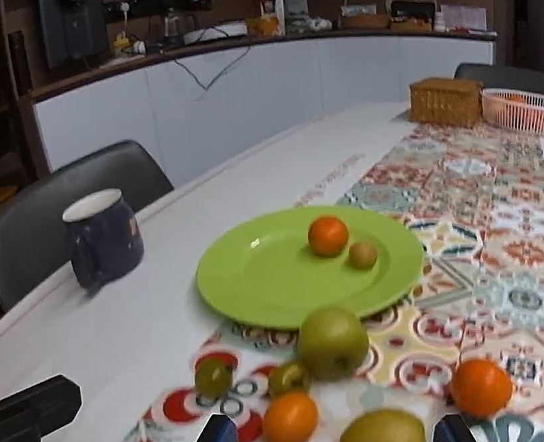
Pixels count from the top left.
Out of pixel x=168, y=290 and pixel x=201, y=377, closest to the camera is pixel x=201, y=377.
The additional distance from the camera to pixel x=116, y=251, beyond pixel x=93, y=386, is 6 in.
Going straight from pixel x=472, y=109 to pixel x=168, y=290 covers 32 in.
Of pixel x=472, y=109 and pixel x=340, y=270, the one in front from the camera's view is pixel x=340, y=270.
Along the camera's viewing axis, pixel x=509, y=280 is 13 in out.
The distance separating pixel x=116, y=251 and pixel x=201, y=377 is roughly 9 in.
